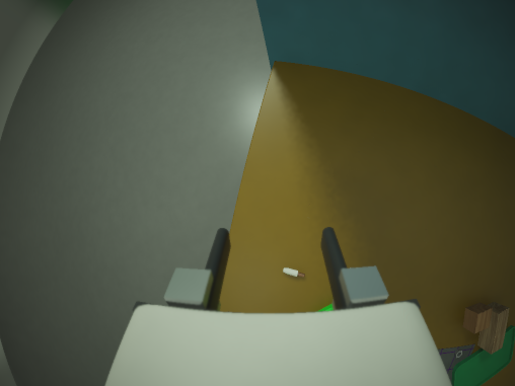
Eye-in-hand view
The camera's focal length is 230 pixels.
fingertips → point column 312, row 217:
21 cm.
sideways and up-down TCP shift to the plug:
Right by 2 cm, down by 16 cm.
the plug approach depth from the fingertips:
12 cm.
